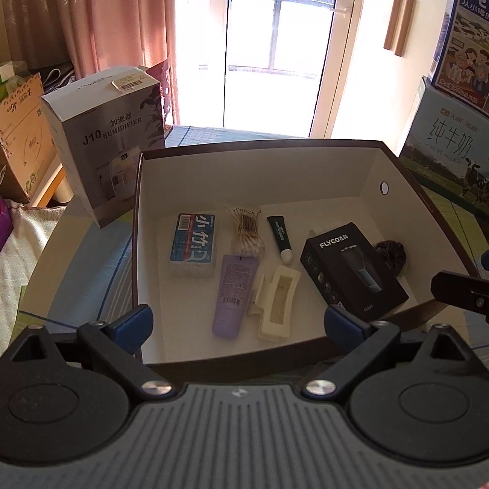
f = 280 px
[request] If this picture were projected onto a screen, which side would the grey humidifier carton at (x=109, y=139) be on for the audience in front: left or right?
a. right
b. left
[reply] b
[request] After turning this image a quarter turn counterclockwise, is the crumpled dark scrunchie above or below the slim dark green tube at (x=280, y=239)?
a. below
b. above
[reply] b
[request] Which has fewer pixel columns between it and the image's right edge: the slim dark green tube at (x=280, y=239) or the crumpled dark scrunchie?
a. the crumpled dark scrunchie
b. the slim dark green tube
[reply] a
